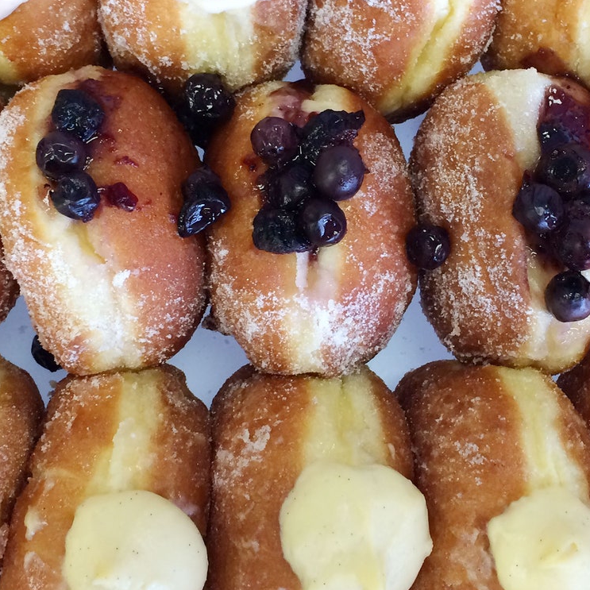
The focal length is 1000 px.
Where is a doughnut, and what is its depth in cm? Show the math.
Pixel: (100, 225)
Endpoints: (70, 75), (129, 367)
Size in pixels = sqrt((129 - 70)^2 + (367 - 75)^2) = 298 px
Real size ≈ 8.1 cm
Depth = focal length * real size / size in pixels = 1000 * 8.1 / 298 = 27.2 cm
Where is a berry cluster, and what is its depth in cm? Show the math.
Pixel: (306, 180)
Endpoints: (283, 254), (326, 110)
Size in pixels = sqrt((326 - 283)^2 + (254 - 110)^2) = 150 px
Real size ≈ 4.0 cm
Depth = focal length * real size / size in pixels = 1000 * 4.0 / 150 = 26.7 cm
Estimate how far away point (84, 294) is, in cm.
27.0
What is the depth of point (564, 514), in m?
0.260
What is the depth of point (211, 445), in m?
0.293
